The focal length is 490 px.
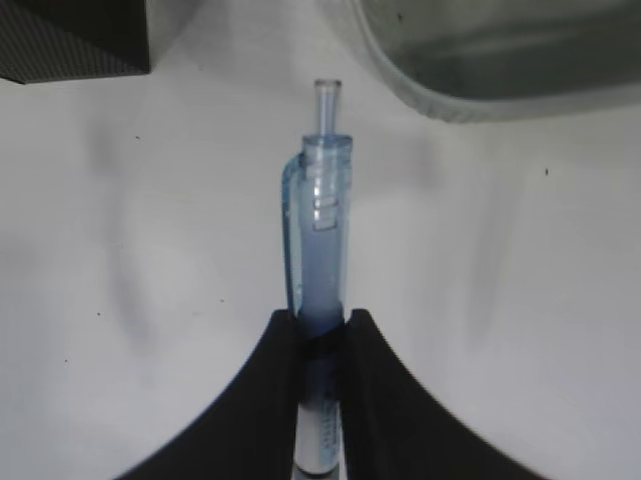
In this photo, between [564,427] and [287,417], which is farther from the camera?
[564,427]

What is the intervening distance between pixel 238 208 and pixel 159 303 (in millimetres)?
62

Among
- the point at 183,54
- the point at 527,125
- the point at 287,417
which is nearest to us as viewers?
the point at 287,417

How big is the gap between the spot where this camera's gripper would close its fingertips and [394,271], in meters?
0.113

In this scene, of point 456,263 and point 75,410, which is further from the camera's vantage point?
point 75,410

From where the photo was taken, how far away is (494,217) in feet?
0.725

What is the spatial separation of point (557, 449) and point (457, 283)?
86 millimetres

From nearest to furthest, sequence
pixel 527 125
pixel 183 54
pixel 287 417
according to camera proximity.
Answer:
pixel 287 417, pixel 527 125, pixel 183 54

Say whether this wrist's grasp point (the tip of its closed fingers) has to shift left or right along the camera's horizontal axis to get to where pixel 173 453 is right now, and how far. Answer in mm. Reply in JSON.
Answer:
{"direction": "left", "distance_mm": 18}

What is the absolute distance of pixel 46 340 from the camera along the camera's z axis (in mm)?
254

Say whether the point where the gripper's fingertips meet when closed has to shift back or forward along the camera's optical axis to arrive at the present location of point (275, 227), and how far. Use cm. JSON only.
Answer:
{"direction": "forward", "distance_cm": 11.4}

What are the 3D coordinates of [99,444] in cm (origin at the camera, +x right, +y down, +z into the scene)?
(-11.3, 11.4, 25.2)

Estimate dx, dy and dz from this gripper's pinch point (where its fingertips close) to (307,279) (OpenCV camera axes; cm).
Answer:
(-0.2, -1.3, -1.4)

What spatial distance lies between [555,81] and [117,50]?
19.1 centimetres

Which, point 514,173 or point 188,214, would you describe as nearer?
point 514,173

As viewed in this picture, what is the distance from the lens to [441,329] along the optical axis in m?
0.226

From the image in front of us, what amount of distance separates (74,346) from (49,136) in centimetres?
10.7

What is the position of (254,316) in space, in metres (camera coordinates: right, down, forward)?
(-0.033, 0.047, 0.238)

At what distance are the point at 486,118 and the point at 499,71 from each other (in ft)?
0.067

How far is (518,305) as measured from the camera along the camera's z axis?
0.221 meters

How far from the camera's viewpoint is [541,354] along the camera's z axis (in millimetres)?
221

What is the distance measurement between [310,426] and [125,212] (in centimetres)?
16.9

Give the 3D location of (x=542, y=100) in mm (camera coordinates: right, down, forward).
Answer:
(96, -52, 215)

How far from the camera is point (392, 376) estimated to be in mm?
86

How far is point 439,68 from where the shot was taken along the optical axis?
0.724 ft

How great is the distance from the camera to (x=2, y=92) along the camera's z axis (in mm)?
253

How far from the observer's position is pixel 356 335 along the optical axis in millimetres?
101
